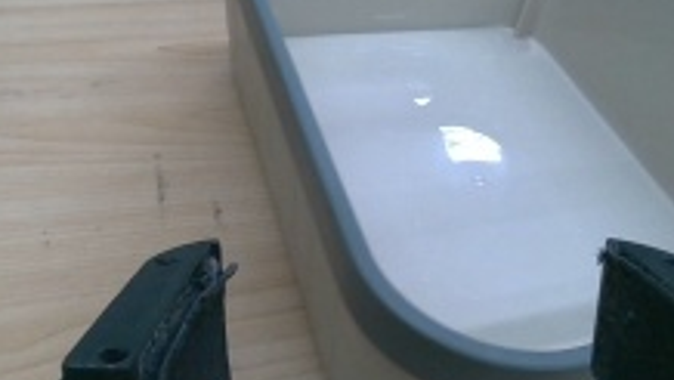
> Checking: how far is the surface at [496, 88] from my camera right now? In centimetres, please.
approx. 34.9 centimetres
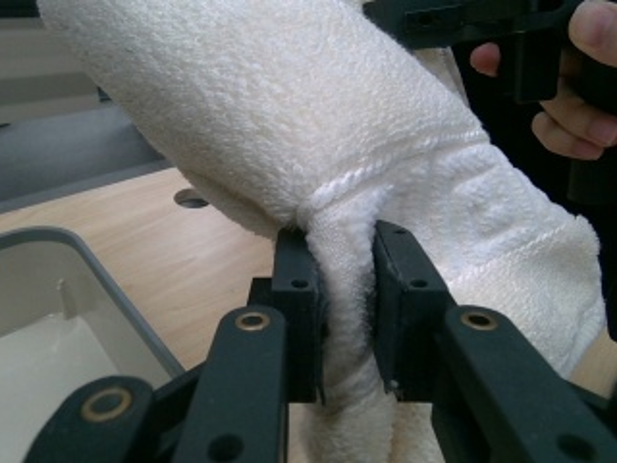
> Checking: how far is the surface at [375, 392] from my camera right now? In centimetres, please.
approx. 9.2 centimetres
